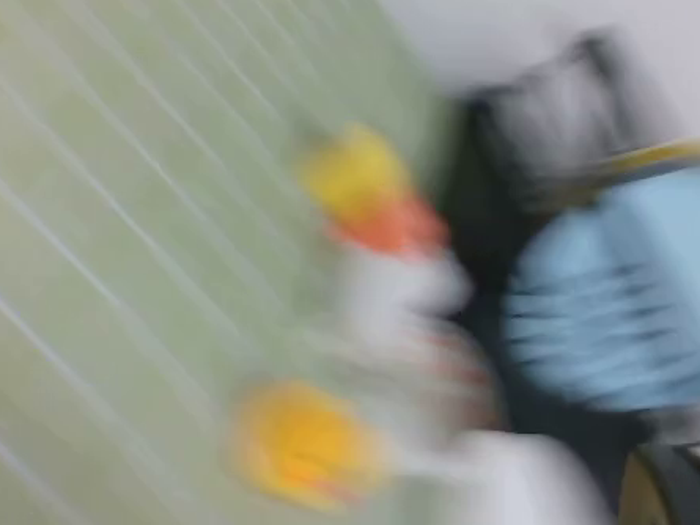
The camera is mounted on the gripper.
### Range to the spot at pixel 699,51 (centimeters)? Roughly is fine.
76 centimeters

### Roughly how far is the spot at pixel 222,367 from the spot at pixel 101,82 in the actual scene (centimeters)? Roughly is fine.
13 centimeters

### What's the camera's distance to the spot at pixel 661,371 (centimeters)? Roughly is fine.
70 centimeters

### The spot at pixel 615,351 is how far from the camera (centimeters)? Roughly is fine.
69 centimeters

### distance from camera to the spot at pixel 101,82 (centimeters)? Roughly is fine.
40 centimeters

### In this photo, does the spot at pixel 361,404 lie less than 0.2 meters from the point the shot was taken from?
No

